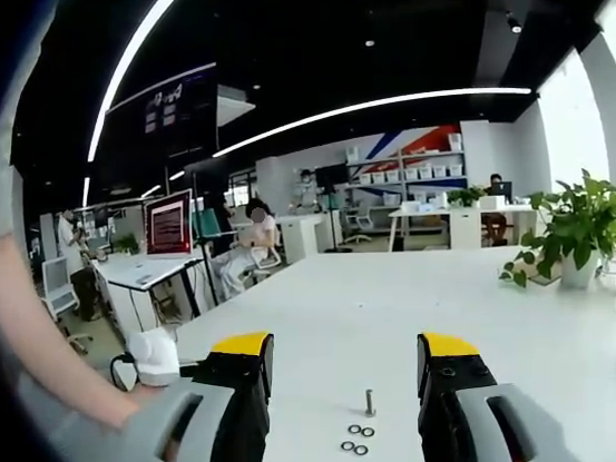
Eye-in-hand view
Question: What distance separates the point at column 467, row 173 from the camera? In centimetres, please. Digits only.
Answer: 460.1

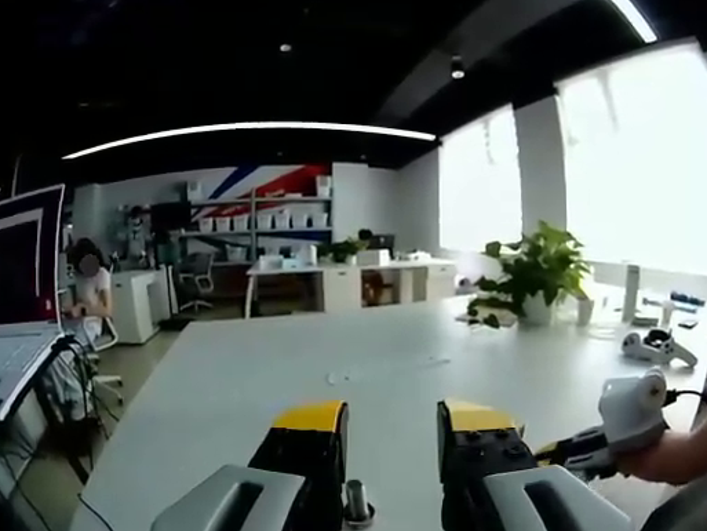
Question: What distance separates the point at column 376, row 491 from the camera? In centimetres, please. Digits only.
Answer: 26.8

